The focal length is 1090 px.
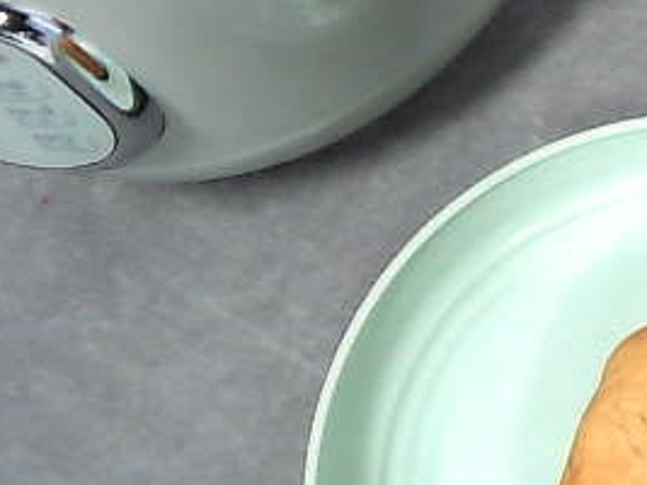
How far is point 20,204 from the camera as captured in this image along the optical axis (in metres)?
0.41

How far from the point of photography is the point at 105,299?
1.237ft

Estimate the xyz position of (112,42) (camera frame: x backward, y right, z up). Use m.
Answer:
(-0.285, -0.049, 0.047)

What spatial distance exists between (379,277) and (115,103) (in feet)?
0.30

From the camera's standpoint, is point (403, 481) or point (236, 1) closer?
point (236, 1)

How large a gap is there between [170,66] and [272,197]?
0.270 feet

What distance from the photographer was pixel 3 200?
408 mm

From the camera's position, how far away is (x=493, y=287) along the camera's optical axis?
1.035 ft

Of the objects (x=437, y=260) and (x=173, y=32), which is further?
(x=437, y=260)

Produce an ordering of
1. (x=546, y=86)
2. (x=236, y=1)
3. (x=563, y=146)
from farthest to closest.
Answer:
1. (x=546, y=86)
2. (x=563, y=146)
3. (x=236, y=1)

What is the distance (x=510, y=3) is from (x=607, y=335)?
0.12 meters

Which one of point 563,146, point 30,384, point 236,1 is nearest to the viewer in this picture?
point 236,1

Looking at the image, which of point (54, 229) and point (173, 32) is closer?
point (173, 32)

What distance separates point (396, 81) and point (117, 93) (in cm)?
7.7

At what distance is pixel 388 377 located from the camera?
12.28 inches

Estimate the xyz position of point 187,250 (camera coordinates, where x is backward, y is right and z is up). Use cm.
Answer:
(-37.2, -4.3, -0.3)

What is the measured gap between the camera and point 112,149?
12.43 inches

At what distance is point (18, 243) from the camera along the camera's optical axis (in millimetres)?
399

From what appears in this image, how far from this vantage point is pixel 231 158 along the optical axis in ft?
1.09

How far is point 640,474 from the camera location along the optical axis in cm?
23.1

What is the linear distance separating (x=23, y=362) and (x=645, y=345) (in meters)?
0.22

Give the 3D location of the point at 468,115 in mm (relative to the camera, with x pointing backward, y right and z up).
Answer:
(-352, 46, 41)

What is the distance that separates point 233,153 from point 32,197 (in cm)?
10.4
